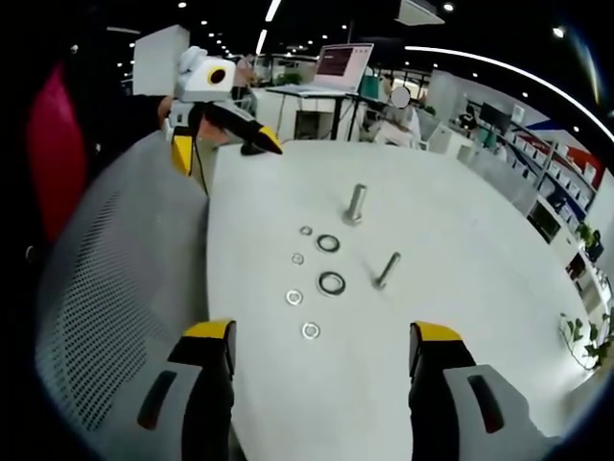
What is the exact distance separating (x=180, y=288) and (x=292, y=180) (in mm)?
298

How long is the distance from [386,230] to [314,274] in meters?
0.154

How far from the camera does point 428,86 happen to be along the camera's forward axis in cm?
316.5

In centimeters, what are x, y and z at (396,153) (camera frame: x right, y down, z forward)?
(30.5, -30.1, 66.9)

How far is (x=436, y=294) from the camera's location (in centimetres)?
24.1

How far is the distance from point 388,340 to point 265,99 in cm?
223.7

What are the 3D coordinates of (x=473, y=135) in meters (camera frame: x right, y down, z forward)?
(2.988, -1.852, 2.609)

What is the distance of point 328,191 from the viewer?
393mm

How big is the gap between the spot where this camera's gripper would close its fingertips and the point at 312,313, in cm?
8.7

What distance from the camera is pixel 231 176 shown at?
0.398m

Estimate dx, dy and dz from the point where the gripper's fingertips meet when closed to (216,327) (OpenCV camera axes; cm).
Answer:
(-4.9, -1.9, -4.6)

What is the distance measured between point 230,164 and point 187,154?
0.995ft

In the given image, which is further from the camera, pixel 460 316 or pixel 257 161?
pixel 257 161

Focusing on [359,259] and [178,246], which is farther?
[359,259]

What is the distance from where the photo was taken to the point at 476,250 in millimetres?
325

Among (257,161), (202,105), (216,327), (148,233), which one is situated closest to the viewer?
(216,327)

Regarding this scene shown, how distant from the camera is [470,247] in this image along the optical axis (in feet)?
1.081

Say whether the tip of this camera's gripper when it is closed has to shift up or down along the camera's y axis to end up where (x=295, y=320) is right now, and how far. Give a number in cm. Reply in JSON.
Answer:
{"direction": "down", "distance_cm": 2.8}

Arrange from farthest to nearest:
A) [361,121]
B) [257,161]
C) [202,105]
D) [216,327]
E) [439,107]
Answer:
1. [439,107]
2. [361,121]
3. [257,161]
4. [202,105]
5. [216,327]

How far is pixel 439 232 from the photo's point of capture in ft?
1.139

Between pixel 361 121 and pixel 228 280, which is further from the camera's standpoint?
pixel 361 121

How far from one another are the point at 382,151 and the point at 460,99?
4297mm

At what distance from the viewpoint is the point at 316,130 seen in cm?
227.9

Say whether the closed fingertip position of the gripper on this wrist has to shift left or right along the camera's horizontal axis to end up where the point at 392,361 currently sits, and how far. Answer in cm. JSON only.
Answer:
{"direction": "right", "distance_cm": 7.9}

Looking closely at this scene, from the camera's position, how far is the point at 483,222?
0.417 meters

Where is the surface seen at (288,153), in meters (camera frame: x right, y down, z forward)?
(-0.070, -0.219, 0.516)

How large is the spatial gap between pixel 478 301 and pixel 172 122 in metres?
0.489
